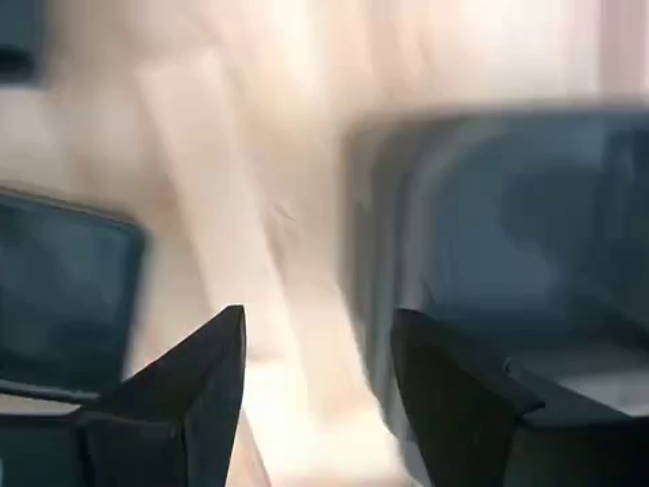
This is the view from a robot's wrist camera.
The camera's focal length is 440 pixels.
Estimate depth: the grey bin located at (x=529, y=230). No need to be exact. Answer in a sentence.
Relative to the camera, the grey bin located at (x=529, y=230) sits at a depth of 29 cm.
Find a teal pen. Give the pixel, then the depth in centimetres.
I can't answer that: there isn't a teal pen in the photo.
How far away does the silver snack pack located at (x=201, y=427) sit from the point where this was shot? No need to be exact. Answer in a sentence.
I can't answer that: there isn't a silver snack pack in the photo.
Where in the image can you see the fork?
This photo doesn't show any fork.
